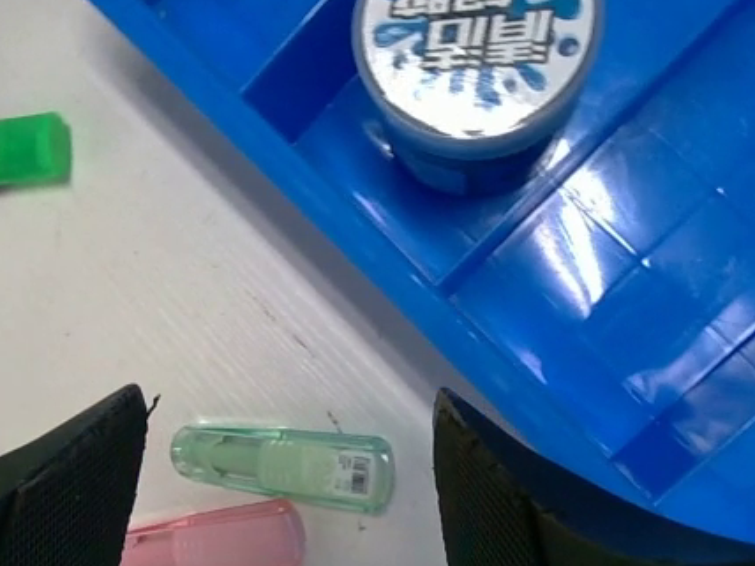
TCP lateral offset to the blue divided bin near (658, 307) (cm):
right by 12.2
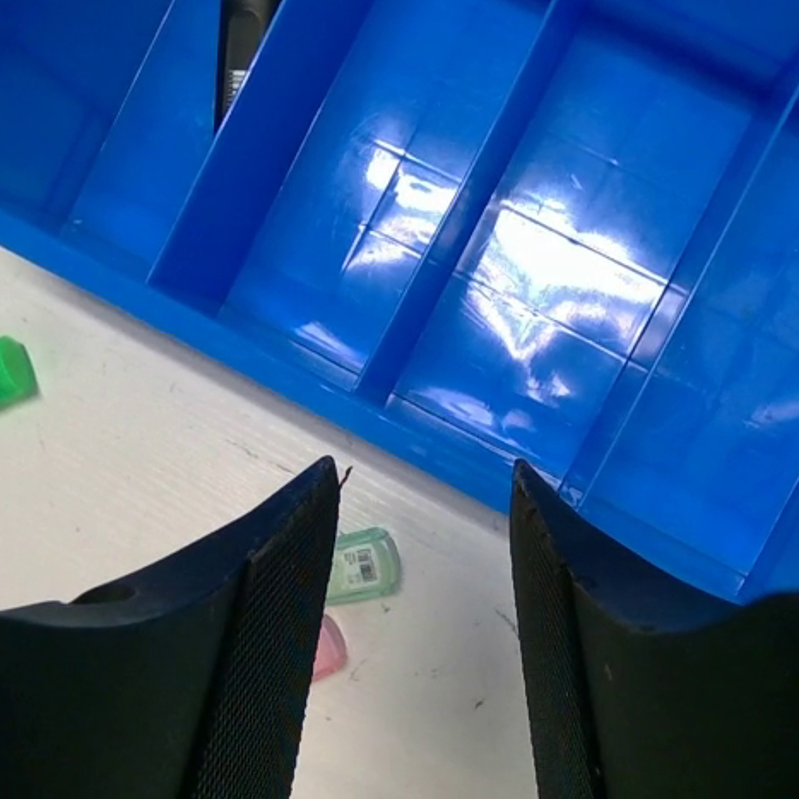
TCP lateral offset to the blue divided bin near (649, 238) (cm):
right by 8.4
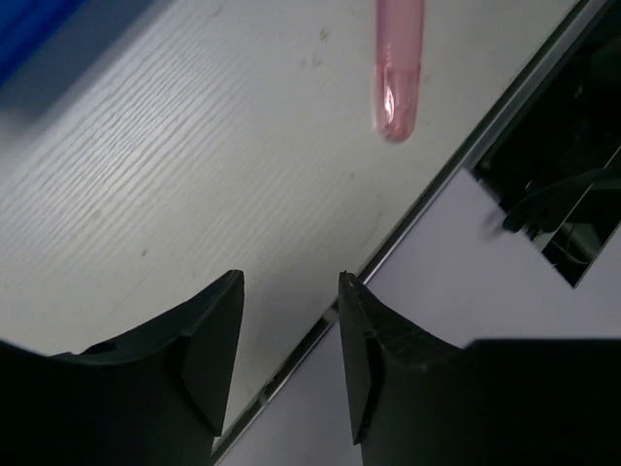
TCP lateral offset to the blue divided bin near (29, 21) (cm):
left by 11.4
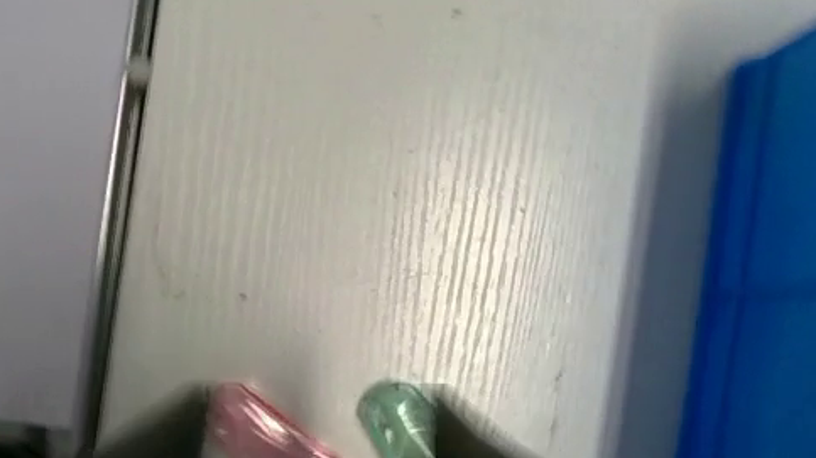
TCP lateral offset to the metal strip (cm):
left by 7.2
